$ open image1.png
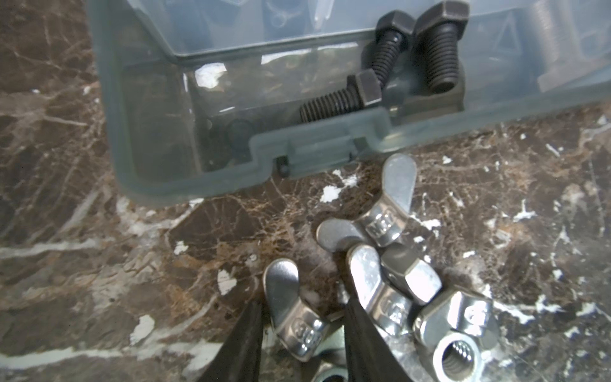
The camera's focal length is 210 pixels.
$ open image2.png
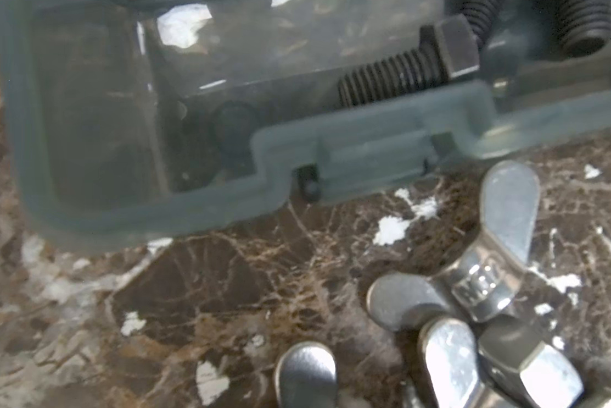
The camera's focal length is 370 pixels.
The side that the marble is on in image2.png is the left.
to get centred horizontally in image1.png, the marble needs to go right.
